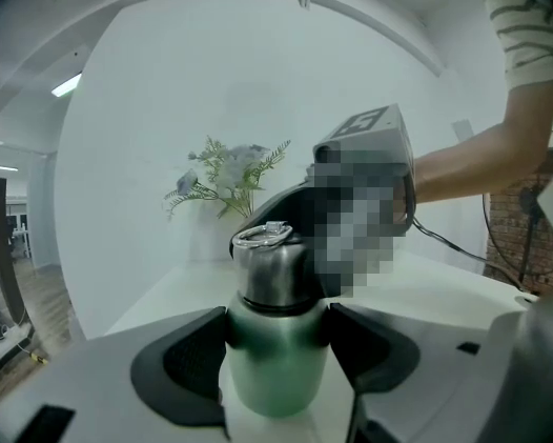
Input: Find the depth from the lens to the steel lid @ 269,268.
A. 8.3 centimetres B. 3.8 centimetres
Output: A
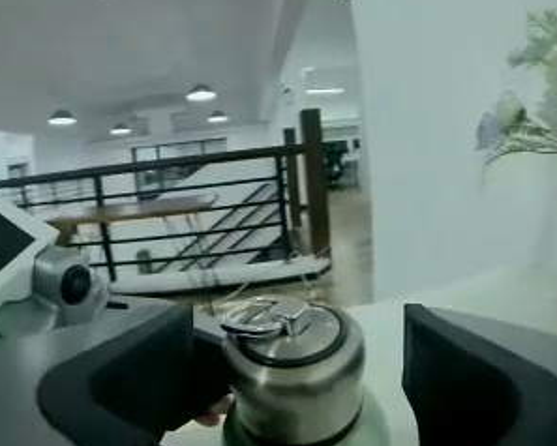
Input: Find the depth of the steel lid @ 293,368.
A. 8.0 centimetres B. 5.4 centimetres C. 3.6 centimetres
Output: A
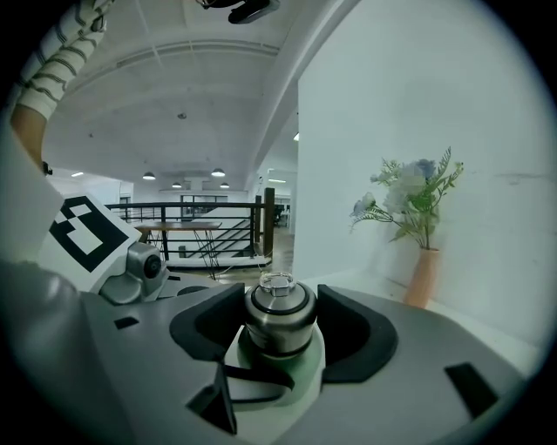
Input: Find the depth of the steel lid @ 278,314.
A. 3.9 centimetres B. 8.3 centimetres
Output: B
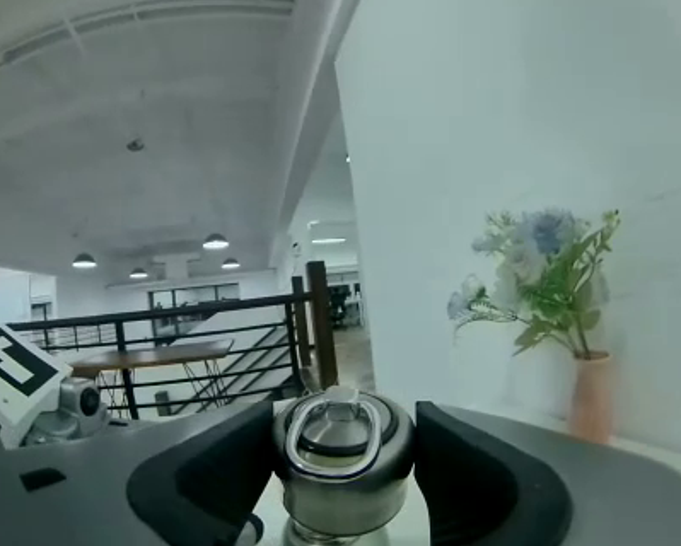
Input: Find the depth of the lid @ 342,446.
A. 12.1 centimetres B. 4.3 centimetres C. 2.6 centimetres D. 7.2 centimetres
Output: D
